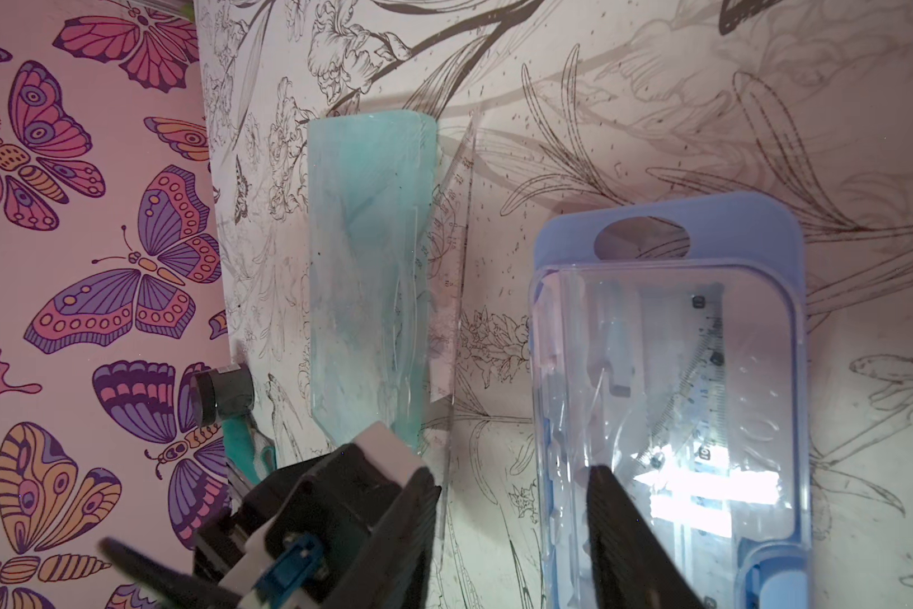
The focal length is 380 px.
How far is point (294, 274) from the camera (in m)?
0.408
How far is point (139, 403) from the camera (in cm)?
59.3
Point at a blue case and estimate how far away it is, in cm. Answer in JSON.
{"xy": [670, 343], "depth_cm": 14.3}
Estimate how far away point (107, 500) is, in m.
0.568
